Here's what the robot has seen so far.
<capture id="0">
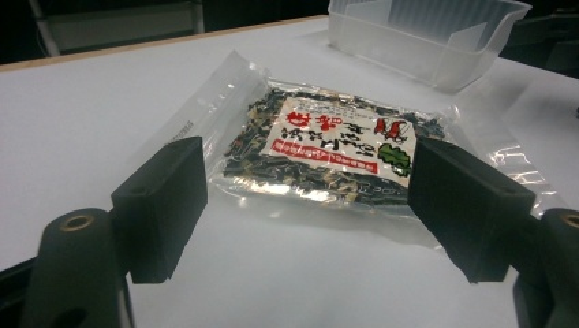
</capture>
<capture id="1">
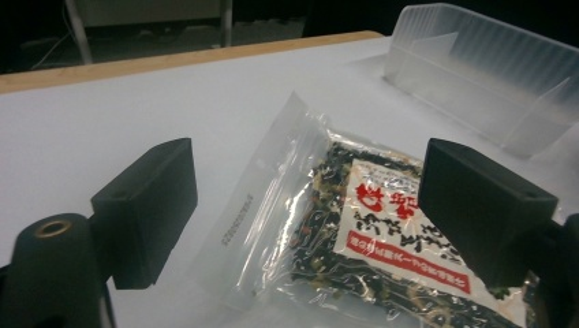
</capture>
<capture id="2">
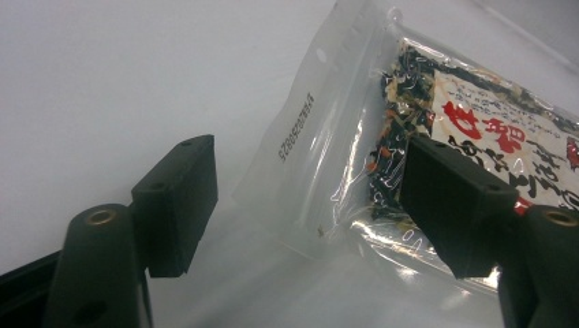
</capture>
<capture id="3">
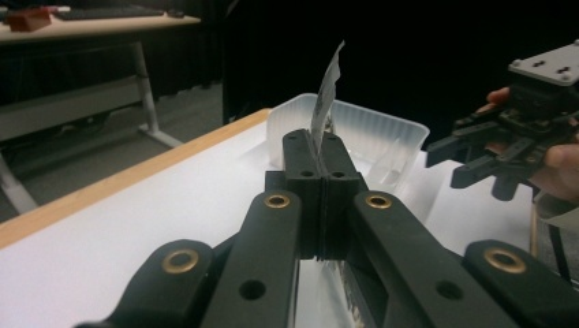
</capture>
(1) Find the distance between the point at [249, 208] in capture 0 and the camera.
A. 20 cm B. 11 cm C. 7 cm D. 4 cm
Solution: A
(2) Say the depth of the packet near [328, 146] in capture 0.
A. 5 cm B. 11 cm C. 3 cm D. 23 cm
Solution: D
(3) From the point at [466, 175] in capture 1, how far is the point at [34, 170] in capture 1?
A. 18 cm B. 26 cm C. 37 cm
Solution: B
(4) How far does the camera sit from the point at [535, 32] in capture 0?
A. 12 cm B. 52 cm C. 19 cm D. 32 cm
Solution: D
